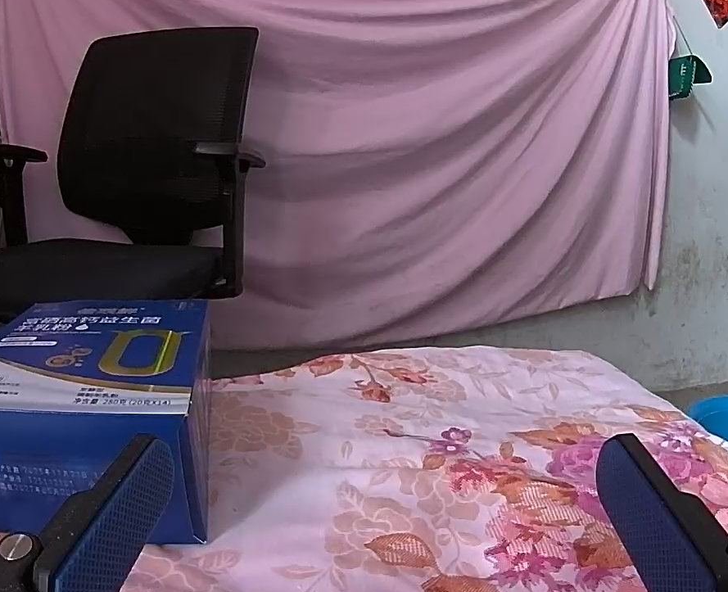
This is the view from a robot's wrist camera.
Estimate how far from the lens the point at <328, 15> is.
(A) 2093 mm
(B) 8268 mm
(C) 1053 mm
(D) 4160 mm

C

Is the point at <711, 420> located more distant from the camera compared to the point at <196, 309>?
(A) Yes
(B) No

A

Does the camera see the point at <157, 572> from a shorter distance than the point at <73, 54>?
(A) No
(B) Yes

B

What's the z-distance of the point at <715, 8> from the camera?
(A) 699 mm
(B) 1267 mm

B

In this picture, how far from the camera is the point at <309, 195>?
(A) 7630 mm
(B) 1172 mm
(C) 4086 mm
(D) 2188 mm

B

